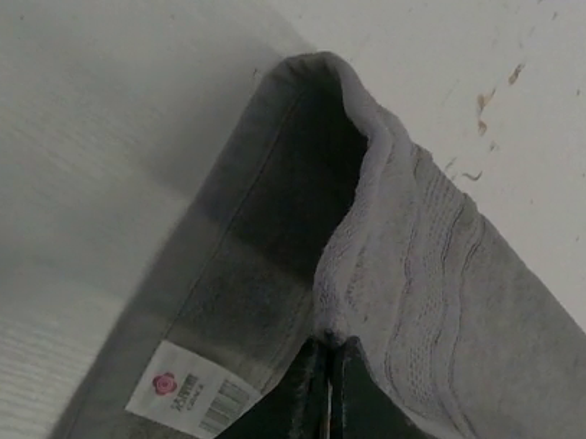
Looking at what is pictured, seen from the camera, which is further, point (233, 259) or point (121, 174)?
point (233, 259)

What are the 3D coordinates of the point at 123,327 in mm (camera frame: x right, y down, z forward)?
(-63, 41, 218)

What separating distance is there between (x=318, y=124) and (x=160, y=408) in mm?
136

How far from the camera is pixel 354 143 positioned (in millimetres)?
257

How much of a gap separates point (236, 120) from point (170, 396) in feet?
0.38

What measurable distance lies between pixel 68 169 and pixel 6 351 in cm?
6.5

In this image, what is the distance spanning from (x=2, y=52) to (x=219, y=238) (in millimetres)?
96

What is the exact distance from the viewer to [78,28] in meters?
0.20

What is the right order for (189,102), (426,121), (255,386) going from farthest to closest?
(426,121)
(255,386)
(189,102)

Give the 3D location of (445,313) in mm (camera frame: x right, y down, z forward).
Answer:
(79, 49, 284)

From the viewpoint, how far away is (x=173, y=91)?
217mm

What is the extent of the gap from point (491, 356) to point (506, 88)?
156 mm

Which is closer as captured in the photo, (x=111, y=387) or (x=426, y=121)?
(x=111, y=387)

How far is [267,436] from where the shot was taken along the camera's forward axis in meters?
0.08

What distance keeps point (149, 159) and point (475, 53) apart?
18.4 cm

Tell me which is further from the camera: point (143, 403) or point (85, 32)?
point (143, 403)

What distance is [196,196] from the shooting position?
0.743ft

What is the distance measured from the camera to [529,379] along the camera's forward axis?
1.101 ft

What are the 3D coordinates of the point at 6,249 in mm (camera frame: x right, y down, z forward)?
(-93, 10, 195)

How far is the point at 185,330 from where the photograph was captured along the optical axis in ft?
0.76

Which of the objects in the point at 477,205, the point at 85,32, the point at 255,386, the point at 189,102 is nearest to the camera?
the point at 85,32

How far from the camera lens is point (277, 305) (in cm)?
25.1

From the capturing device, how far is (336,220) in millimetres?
260
